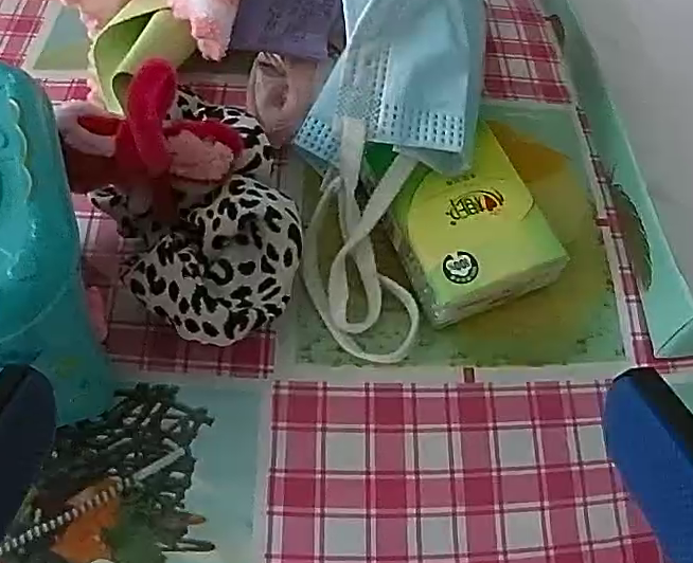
am i right that the leopard-print scrunchie seen at 224,254 is further from camera than the red bow seen at 144,138
A) No
B) Yes
B)
Estimate the camera's range to the blue face mask seen at 404,32.
A) 0.390 m
B) 0.182 m
C) 0.085 m
B)
Is the surface at 532,508 less than 0.28 m from the camera?
A) No
B) Yes
B)
